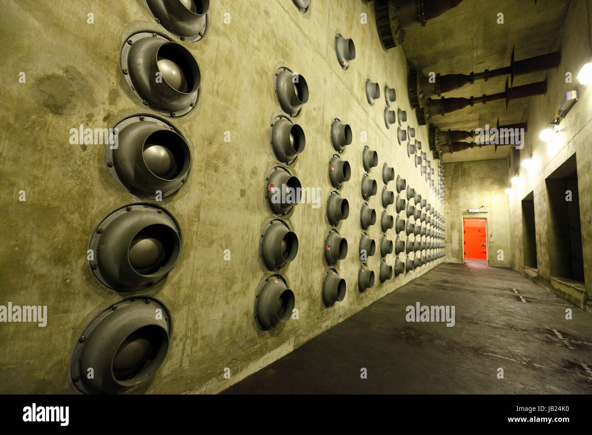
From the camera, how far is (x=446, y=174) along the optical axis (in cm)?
1497

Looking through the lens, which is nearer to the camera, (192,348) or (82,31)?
(82,31)

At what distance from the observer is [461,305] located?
433cm

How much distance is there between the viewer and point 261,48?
213 cm

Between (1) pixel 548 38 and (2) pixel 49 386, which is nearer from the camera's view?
(2) pixel 49 386

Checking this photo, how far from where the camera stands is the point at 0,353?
0.92 metres

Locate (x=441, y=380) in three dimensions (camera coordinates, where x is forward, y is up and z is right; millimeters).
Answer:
(1938, -1276, 1137)

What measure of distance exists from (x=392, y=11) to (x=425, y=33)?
251 centimetres

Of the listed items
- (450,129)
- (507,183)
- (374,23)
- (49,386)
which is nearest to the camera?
(49,386)

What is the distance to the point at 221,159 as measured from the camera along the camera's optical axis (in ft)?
5.80

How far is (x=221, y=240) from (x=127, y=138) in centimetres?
82

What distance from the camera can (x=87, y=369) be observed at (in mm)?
1075

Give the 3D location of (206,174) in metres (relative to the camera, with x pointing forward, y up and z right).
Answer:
(1.66, 0.29, -0.60)

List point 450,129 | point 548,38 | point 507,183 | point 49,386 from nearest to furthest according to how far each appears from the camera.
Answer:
point 49,386
point 548,38
point 450,129
point 507,183

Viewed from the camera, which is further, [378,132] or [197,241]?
[378,132]

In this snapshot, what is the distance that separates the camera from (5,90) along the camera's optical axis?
0.94 metres

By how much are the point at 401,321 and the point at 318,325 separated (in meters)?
1.30

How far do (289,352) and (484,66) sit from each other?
31.6ft

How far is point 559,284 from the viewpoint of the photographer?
581 cm

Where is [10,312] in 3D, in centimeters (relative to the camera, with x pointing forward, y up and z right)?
(93, -36, -107)

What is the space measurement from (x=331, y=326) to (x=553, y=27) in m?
8.60

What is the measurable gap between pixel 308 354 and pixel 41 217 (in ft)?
7.20
